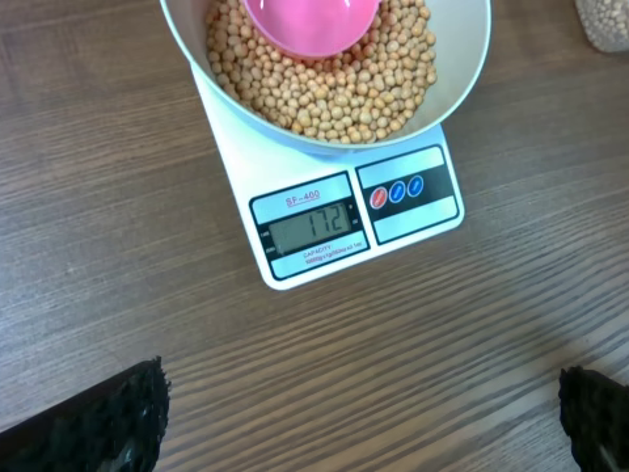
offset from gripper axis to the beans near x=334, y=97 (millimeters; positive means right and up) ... (-24, 35)
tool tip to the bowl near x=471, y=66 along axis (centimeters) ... 17.8
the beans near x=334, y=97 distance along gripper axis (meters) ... 0.196
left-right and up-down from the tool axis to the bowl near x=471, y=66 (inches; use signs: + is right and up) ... (2.1, 2.1)
